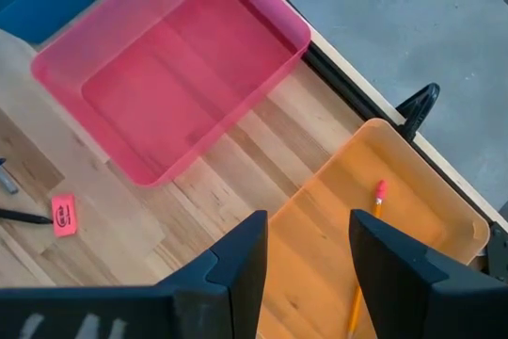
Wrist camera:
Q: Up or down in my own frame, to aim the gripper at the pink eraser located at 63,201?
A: down
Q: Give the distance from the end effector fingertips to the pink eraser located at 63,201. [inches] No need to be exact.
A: 15
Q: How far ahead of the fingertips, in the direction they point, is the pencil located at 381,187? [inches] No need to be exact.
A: 10
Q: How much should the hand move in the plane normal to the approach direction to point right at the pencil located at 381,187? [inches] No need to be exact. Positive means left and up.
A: -4, -4
